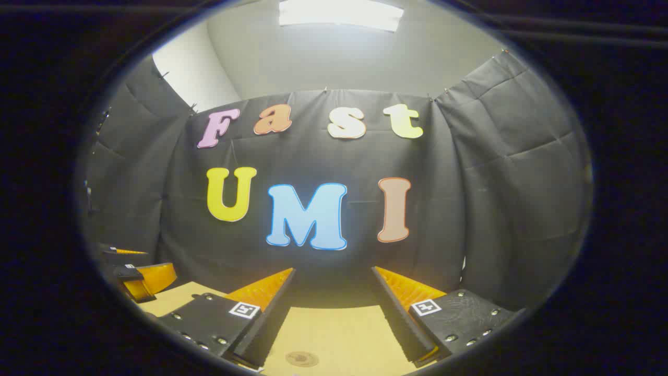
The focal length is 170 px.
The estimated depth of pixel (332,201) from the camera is 59 cm.
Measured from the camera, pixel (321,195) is 59 cm away.
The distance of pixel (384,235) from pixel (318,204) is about 26 cm.
